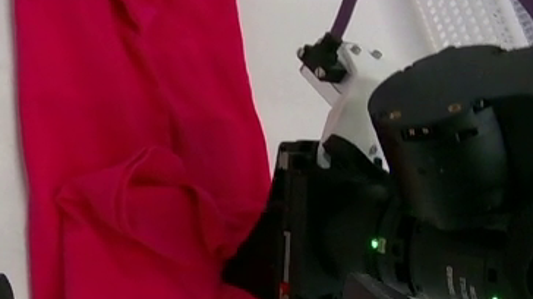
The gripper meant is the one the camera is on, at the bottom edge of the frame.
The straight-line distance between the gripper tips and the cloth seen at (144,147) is 10.5 inches.
